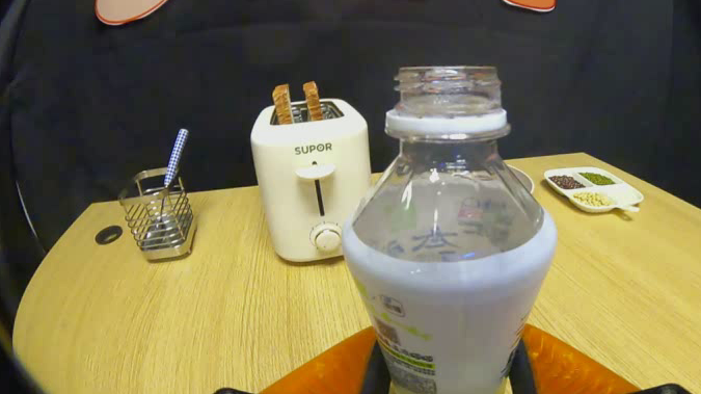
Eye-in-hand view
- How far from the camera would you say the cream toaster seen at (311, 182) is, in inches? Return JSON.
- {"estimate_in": 11.7}
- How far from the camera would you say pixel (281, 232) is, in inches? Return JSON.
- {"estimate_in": 12.9}
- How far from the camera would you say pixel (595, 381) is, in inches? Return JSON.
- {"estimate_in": 2.8}
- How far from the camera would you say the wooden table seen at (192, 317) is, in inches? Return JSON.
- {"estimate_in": 10.9}
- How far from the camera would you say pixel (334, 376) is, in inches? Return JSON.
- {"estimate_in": 4.1}
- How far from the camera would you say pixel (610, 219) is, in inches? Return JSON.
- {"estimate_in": 14.3}
